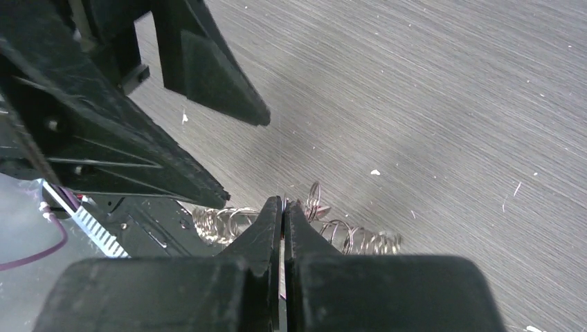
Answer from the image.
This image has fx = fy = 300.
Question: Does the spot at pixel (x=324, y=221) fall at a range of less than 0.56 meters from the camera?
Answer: yes

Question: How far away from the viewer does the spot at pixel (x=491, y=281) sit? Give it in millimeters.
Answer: 321 millimeters

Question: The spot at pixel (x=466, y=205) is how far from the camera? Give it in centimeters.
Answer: 33.8 centimeters

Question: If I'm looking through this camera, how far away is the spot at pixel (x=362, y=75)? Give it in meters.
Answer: 0.387 meters

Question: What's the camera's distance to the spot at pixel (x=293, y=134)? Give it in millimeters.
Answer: 397 millimeters

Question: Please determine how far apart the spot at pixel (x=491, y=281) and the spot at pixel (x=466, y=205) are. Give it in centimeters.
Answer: 8.4 centimeters

